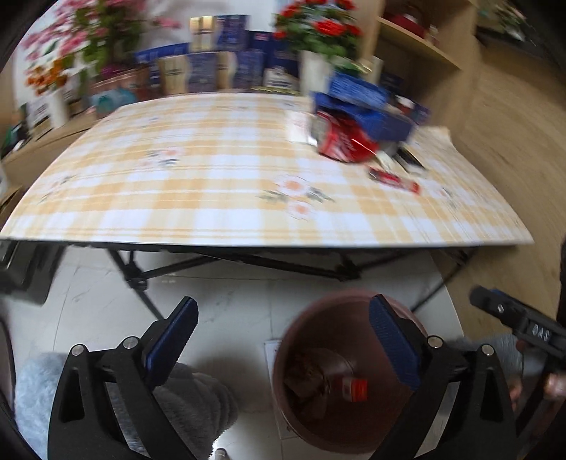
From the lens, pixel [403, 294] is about 723 millimeters away.
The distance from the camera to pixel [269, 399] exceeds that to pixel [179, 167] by 221 millimeters.
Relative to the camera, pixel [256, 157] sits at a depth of 260 millimeters.
